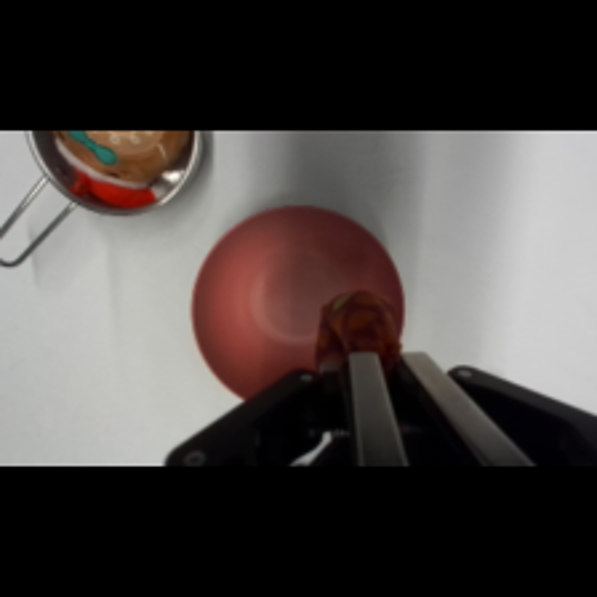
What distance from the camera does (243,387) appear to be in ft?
0.926

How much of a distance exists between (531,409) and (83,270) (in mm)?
358

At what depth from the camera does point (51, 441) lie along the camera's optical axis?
34.8 cm

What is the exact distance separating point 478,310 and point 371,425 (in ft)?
0.986

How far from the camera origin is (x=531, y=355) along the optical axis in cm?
34.2

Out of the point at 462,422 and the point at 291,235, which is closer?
the point at 462,422

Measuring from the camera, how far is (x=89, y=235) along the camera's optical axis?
306 millimetres

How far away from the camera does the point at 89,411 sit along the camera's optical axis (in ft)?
1.122

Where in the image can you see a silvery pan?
(121, 169)

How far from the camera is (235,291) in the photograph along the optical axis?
0.997 feet

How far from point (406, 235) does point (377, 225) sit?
31mm

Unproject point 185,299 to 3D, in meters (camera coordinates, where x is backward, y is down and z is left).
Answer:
(-0.321, -0.003, 0.114)

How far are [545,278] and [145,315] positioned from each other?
0.405m

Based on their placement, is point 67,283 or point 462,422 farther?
point 67,283

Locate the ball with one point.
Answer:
(355, 323)

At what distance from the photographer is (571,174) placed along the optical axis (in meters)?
0.307

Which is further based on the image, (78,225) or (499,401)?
(78,225)

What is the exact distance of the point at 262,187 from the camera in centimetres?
30.2

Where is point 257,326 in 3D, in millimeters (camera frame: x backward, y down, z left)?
(-323, 24, 43)
